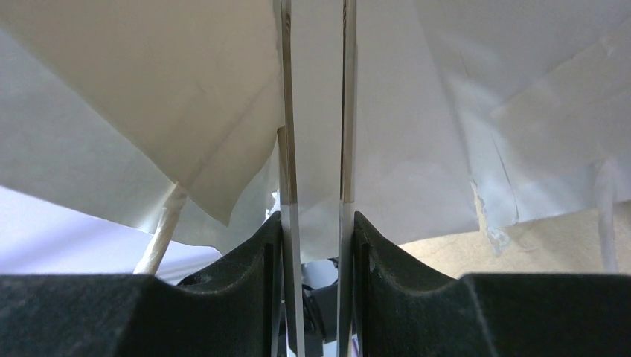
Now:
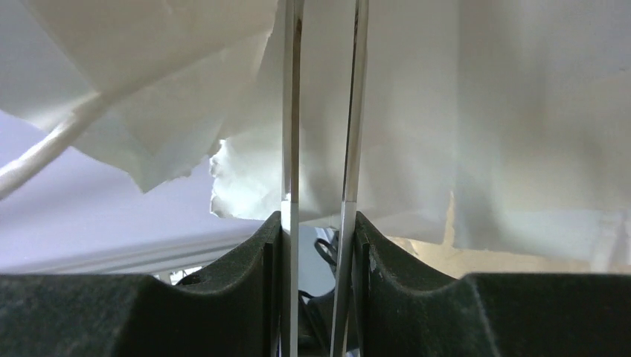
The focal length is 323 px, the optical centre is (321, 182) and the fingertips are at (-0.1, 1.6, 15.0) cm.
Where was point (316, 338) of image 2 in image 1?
[315, 327]
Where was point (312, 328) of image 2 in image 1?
[312, 319]
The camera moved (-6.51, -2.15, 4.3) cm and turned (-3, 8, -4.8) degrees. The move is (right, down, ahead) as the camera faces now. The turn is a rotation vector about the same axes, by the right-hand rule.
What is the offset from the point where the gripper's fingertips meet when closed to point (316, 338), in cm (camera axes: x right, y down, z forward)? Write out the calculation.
Match in image 1: (315, 327)
Lens distortion: small
Without the rotation = (315, 327) rotated by (3, -8, 4.8) degrees = (259, 306)
Disparity in x = 259 - 316 = -57 px
Pixels from centre = 259 - 321 = -62 px
Depth = (focal length · move right - pixels from centre · move ahead) / disparity = (323 · (-6.51) - (-62) · 4.3) / (-57) = (-2102.73 - (-266.6)) / (-57) = -1836.13 / (-57) = 32.2 cm
Right of the camera = (x - centre x) · depth / focal length = (316 - 321) · 32.2 / 323 = -0.5 cm
Down from the camera = (y - centre y) · depth / focal length = (338 - 182) · 32.2 / 323 = 15.6 cm
Offset = (right, down, depth) - fingertips = (-0.5, 15.6, 32.2) - (-0.1, 1.6, 15.0) = (-0.4, 14.0, 17.2) cm
Between the fingers? no
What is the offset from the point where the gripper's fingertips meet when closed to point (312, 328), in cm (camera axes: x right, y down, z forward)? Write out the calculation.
Match in image 1: (312, 319)
Lens distortion: small
Without the rotation = (312, 319) rotated by (3, -8, 4.8) degrees = (256, 298)
Disparity in x = 256 - 312 = -56 px
Pixels from centre = 256 - 321 = -65 px
Depth = (focal length · move right - pixels from centre · move ahead) / disparity = (323 · (-6.51) - (-65) · 4.3) / (-56) = (-2102.73 - (-279.5)) / (-56) = -1823.23 / (-56) = 32.6 cm
Right of the camera = (x - centre x) · depth / focal length = (312 - 321) · 32.6 / 323 = -0.9 cm
Down from the camera = (y - centre y) · depth / focal length = (328 - 182) · 32.6 / 323 = 14.7 cm
Offset = (right, down, depth) - fingertips = (-0.9, 14.7, 32.6) - (-0.1, 1.6, 15.0) = (-0.8, 13.1, 17.6) cm
Between the fingers? no
